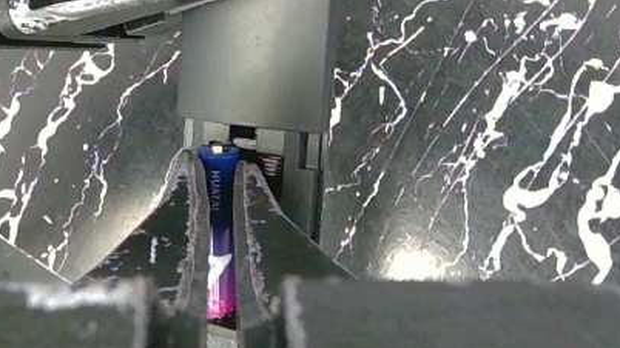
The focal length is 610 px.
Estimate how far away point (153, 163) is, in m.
0.40
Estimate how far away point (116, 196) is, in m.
0.40
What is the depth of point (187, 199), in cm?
11.6
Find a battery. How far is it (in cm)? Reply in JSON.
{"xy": [219, 157], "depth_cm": 14.0}
